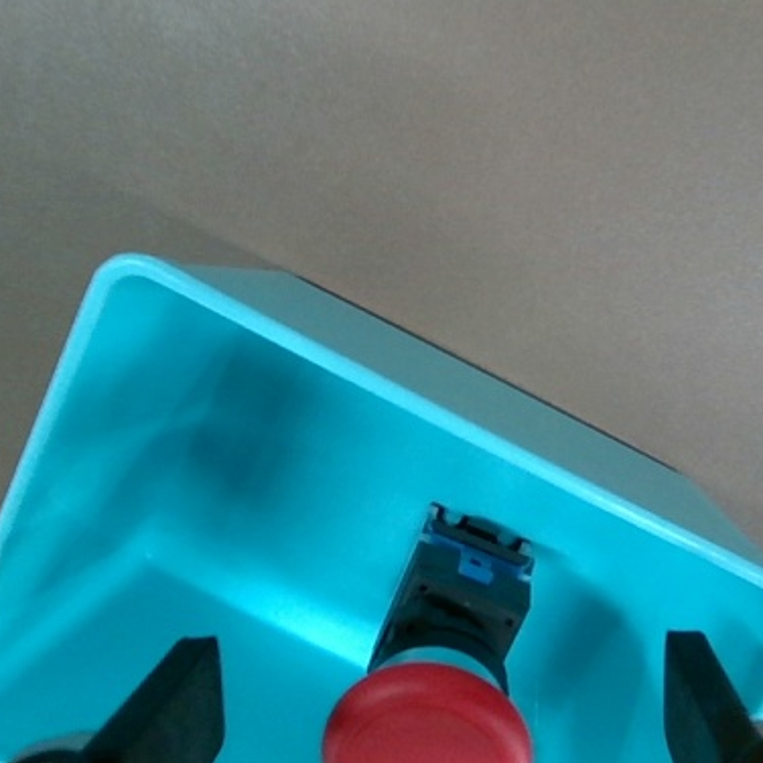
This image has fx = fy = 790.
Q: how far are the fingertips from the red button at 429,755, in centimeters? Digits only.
2.6

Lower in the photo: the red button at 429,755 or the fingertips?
the red button at 429,755

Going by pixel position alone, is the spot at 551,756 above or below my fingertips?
below

